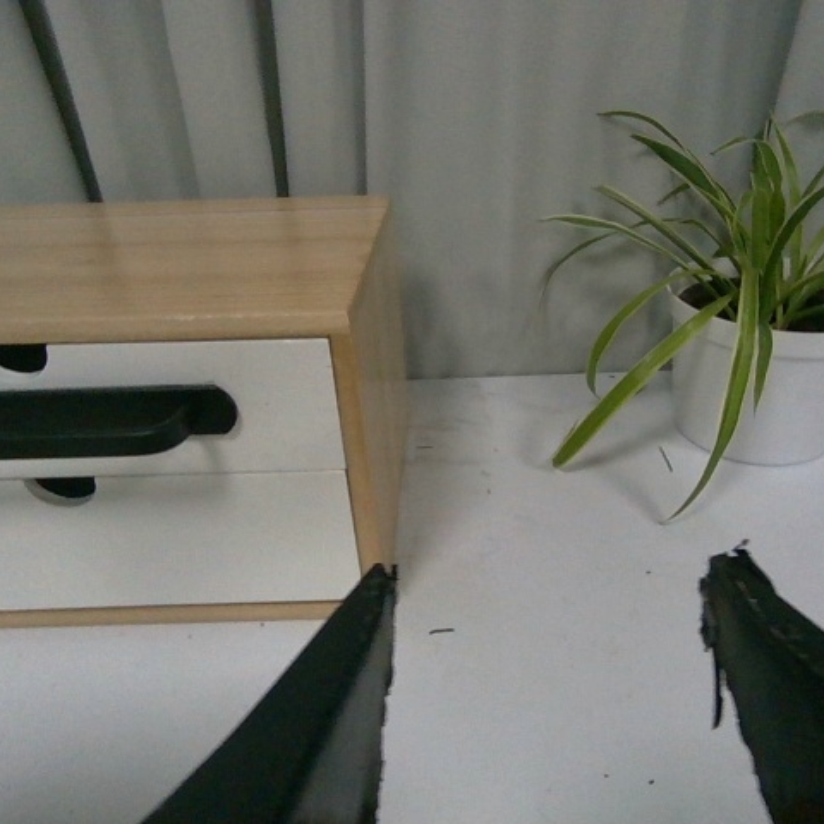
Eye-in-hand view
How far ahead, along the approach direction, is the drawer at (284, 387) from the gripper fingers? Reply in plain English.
22.7 cm or so.

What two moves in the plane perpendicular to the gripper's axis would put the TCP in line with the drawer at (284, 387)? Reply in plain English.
The gripper should go 9.8 cm left and 8.7 cm down.

